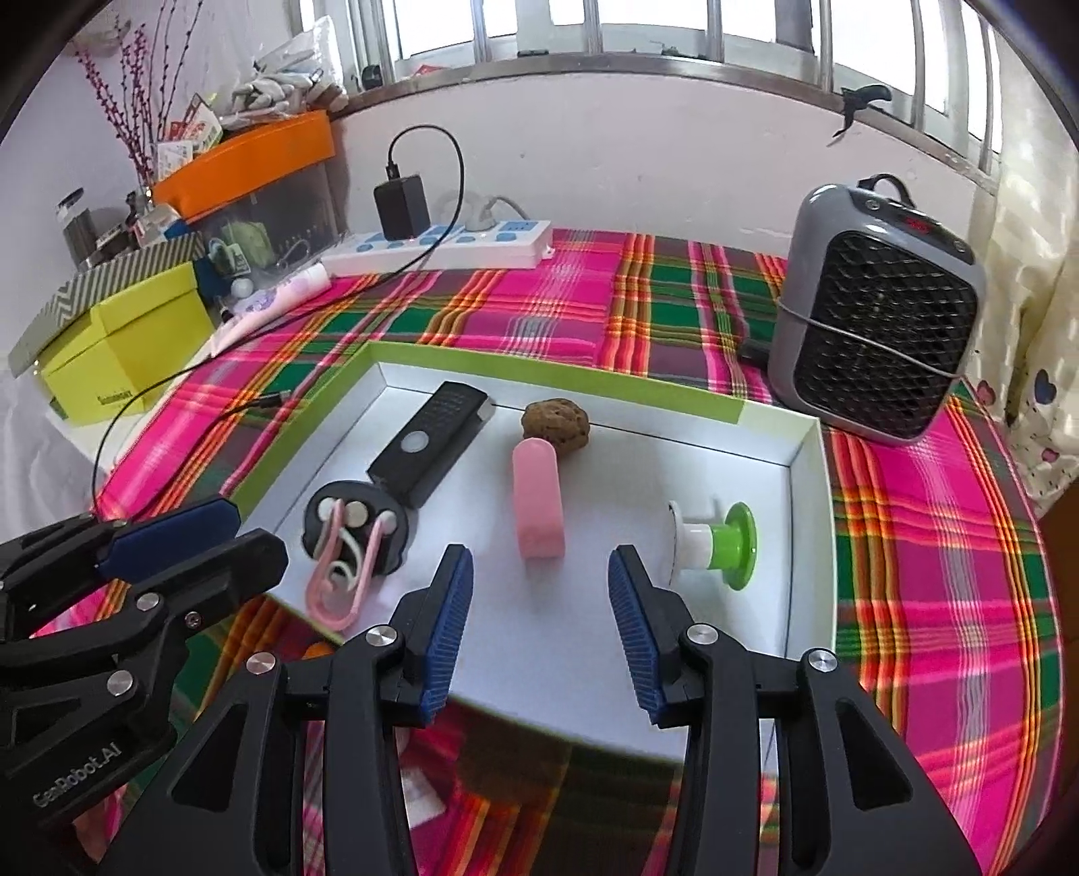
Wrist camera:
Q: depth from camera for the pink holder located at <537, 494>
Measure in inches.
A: approximately 6.1 inches
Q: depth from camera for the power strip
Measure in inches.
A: approximately 13.1 inches
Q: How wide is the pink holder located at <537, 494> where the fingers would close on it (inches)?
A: approximately 0.7 inches
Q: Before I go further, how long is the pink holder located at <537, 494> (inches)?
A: approximately 1.9 inches
